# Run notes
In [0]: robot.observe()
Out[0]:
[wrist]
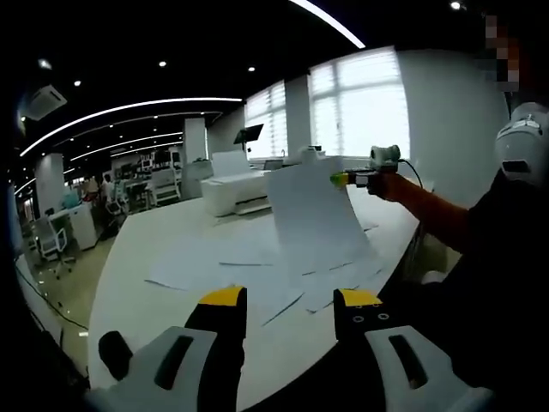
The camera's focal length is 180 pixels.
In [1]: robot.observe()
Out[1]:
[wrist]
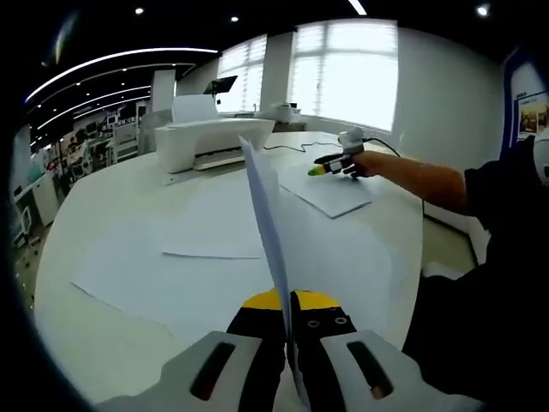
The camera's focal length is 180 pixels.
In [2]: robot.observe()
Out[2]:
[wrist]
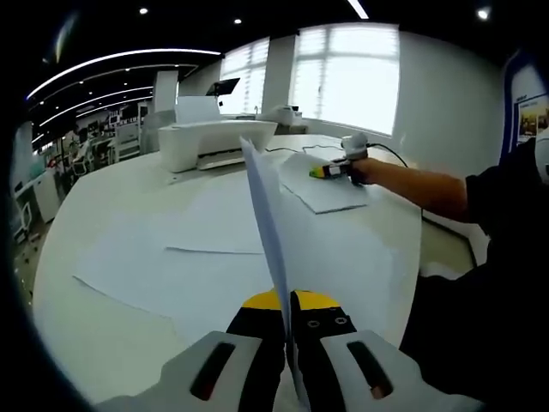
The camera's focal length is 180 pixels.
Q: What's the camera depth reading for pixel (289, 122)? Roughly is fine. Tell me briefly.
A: About 235 cm.
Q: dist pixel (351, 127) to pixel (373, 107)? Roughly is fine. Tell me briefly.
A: My estimate is 44 cm.
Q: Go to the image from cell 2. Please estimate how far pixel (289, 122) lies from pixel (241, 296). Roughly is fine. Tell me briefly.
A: ~251 cm
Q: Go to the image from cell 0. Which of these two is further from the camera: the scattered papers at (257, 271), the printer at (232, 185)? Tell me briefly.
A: I think the printer.
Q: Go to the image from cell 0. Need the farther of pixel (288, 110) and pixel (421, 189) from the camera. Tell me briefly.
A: That's pixel (288, 110).
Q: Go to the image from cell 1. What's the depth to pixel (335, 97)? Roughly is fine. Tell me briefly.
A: Pixel (335, 97) sits about 223 cm away.
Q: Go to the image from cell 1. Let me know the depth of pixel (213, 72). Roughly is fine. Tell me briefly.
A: Around 353 cm.
